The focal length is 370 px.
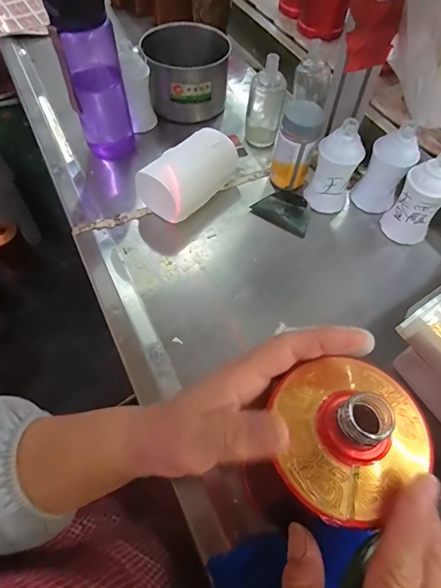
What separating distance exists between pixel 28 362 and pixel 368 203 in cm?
111.2

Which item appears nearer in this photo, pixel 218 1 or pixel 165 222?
pixel 165 222

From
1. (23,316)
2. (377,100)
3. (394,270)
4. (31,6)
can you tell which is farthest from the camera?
(23,316)

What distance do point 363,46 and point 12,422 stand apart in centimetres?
51.6

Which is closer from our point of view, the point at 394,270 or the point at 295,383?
the point at 295,383

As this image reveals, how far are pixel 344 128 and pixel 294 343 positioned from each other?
339 mm

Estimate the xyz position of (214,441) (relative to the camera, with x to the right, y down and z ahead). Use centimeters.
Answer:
(-0.3, 7.5, 18.8)

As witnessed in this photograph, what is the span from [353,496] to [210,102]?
1.987ft

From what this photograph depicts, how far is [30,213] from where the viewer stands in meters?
1.230

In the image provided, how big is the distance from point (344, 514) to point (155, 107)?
61.0 centimetres

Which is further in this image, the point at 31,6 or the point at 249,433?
the point at 31,6

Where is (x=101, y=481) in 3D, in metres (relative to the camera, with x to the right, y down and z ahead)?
(-0.080, 0.127, 0.250)

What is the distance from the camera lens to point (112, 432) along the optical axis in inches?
9.51

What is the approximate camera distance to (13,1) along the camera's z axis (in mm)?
765

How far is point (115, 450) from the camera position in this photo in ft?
0.773

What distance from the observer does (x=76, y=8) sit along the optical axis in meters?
0.405

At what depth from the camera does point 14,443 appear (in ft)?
0.851

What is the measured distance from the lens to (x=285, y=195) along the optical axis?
519 millimetres

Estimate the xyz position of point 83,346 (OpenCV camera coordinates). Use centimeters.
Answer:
(-44.7, 17.1, 120.7)

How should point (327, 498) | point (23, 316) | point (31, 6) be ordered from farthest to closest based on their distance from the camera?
point (23, 316) > point (31, 6) > point (327, 498)

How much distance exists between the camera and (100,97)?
484 millimetres

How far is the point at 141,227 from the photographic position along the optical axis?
0.511 metres

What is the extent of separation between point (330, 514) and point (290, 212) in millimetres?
397
